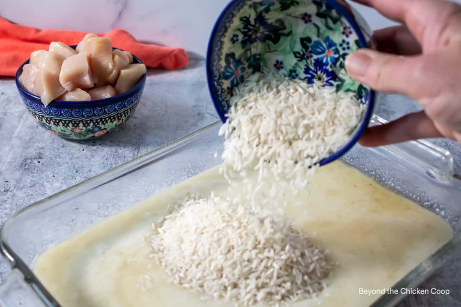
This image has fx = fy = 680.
Query: Need the raw chicken pieces at (x=80, y=71)'s length. Give it in inches.
Result: 5 in
Query: For a two-finger grasp, how wide is the small blue floral bowl at (x=83, y=111), in inches?
Result: 4 in
